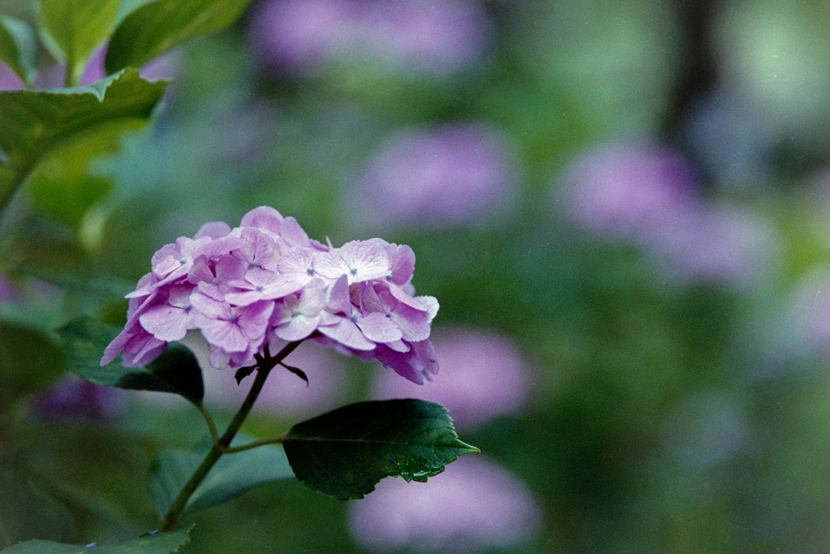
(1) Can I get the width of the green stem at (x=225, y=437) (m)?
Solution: about 0.005 meters
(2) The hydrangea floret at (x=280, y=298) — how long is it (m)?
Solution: about 0.137 meters
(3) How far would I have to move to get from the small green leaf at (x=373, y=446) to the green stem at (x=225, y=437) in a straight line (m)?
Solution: about 0.073 meters
